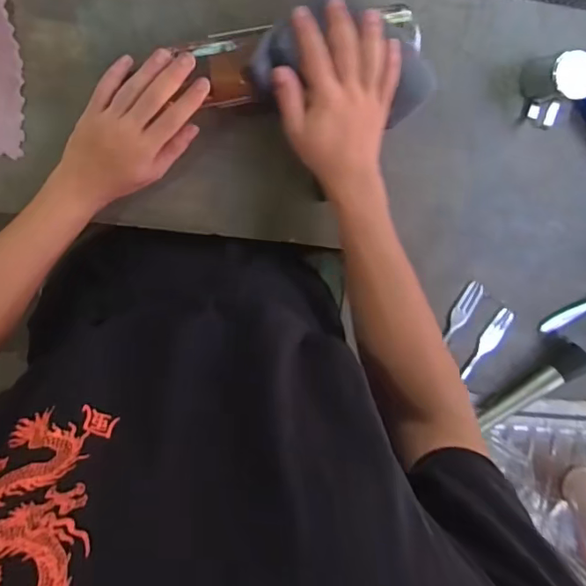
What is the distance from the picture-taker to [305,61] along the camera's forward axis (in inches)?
16.76

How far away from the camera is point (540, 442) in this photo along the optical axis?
69.9 cm

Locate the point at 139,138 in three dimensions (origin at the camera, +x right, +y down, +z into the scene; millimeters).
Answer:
(-135, -135, 426)

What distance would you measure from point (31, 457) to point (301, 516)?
0.410 feet

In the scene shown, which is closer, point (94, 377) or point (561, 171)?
point (94, 377)

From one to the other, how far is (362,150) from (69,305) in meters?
0.292

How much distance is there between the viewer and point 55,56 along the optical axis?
1.431 feet

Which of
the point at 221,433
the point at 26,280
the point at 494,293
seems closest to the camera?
the point at 221,433

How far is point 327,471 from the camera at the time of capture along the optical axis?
0.269 m

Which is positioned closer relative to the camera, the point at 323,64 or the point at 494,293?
the point at 323,64

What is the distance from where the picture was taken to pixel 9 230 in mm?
402

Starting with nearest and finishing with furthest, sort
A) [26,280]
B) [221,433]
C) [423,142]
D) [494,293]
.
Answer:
[221,433]
[26,280]
[423,142]
[494,293]

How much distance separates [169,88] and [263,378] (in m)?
0.250

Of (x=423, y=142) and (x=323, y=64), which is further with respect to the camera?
(x=423, y=142)

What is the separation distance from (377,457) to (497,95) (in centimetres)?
43.4

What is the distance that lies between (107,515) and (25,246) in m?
0.249

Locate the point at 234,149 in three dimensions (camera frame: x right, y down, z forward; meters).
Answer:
(-0.061, -0.147, 0.508)

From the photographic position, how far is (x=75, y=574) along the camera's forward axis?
0.686 feet

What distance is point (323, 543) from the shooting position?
0.787 ft

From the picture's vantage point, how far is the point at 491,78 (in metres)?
0.554

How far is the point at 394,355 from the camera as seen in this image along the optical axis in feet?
1.526

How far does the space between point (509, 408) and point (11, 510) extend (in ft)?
1.771

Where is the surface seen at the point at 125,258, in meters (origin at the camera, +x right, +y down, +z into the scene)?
(-0.157, -0.035, 0.472)
